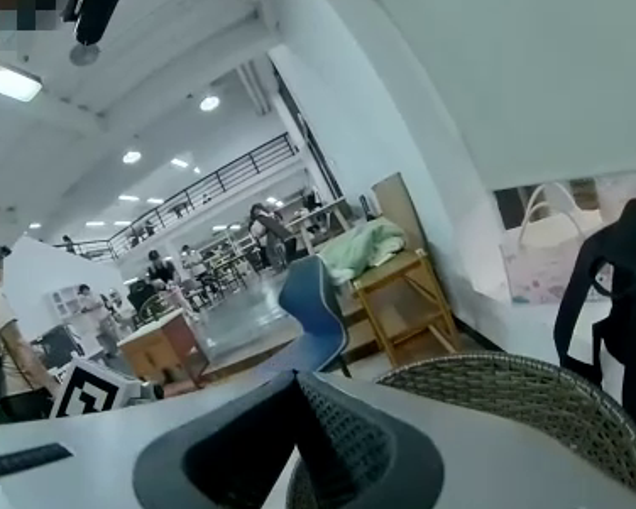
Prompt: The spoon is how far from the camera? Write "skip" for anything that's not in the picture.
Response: skip

